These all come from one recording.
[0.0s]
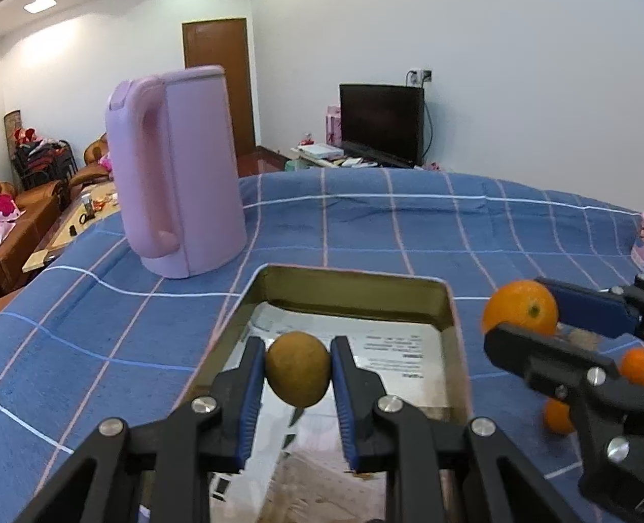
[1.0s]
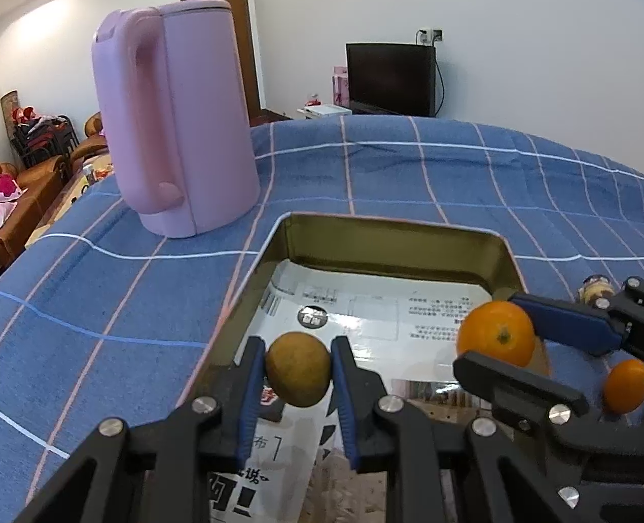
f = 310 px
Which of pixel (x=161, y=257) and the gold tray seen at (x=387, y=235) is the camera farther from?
pixel (x=161, y=257)

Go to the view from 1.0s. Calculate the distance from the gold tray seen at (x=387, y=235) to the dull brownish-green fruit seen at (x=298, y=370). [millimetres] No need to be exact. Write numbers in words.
one hundred twenty-two millimetres

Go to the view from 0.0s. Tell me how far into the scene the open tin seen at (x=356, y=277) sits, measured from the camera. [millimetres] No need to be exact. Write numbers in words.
two hundred thirty-eight millimetres

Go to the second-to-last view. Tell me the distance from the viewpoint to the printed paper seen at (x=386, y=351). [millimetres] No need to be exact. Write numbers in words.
two hundred twenty-four millimetres

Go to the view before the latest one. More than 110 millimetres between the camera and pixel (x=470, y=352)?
yes

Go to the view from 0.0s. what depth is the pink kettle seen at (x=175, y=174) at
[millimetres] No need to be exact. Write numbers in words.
two hundred fifty-eight millimetres

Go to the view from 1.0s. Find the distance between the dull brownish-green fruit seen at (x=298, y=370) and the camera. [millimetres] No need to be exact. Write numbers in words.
one hundred four millimetres

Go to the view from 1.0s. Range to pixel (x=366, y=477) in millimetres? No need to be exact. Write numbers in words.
one hundred thirteen millimetres

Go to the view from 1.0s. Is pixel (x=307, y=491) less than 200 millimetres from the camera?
yes

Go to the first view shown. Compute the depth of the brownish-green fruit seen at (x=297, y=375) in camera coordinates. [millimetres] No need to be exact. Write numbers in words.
one hundred four millimetres

